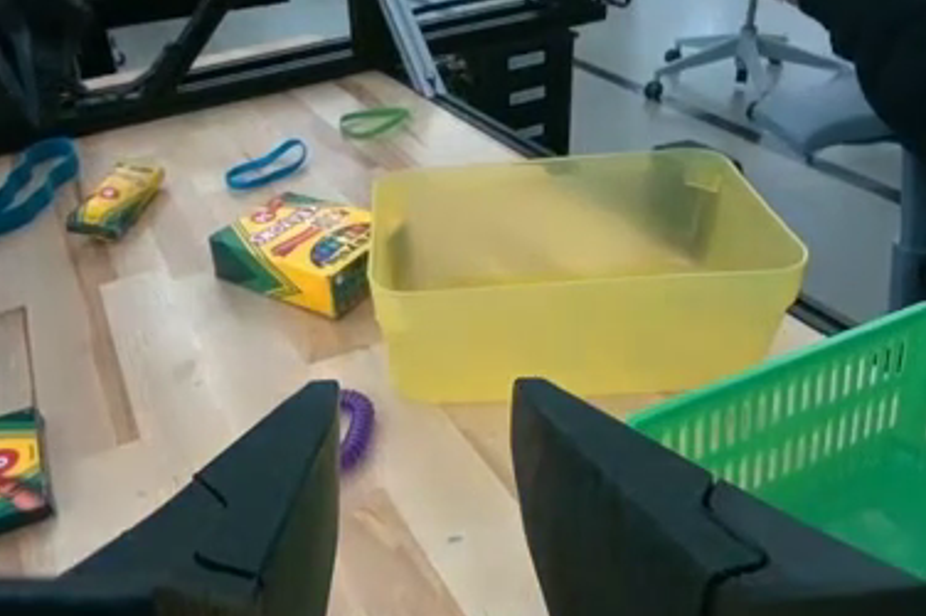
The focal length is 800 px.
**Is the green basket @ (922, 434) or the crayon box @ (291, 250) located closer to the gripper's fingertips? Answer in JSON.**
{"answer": "green basket"}

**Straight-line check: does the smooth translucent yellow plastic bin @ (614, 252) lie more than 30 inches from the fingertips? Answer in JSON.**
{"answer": false}

